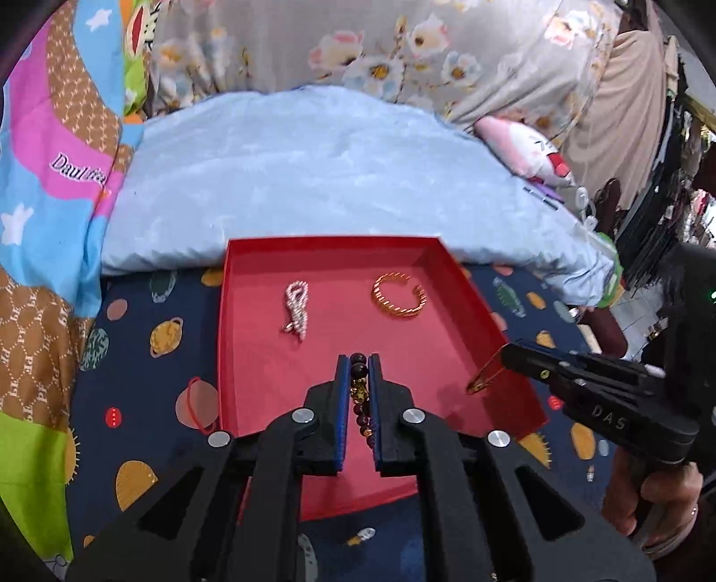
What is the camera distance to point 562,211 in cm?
71.0

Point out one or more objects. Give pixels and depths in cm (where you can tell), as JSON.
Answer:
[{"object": "gold open bangle", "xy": [399, 295]}, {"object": "pearl bracelet", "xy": [296, 310]}, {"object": "bright cartoon blanket", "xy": [53, 201]}, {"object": "dark bead bracelet", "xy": [360, 394]}, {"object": "red tray", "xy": [251, 358], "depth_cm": 21.9}, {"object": "gold band bracelet", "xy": [485, 371]}]

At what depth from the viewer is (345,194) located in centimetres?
37.0

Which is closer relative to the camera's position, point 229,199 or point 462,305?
point 462,305

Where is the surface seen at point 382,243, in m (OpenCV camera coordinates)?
(0.027, -0.053, 0.303)

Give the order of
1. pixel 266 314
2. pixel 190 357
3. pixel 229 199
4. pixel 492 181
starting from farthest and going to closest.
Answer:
pixel 492 181
pixel 229 199
pixel 266 314
pixel 190 357

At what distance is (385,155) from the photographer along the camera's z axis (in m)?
0.533

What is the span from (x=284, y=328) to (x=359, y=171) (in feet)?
1.030

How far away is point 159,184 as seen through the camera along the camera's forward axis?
29.8 centimetres

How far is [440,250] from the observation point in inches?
12.45

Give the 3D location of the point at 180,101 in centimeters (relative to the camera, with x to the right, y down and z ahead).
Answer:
(-62.0, -66.1, 63.7)

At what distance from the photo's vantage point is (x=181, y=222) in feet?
0.859

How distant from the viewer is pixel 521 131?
2.620 ft

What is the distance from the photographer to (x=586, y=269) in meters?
0.491

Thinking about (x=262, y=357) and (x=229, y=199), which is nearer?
(x=262, y=357)

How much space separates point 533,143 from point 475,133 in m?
0.261

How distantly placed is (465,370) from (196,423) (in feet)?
0.818

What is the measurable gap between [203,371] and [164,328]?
0.065 meters
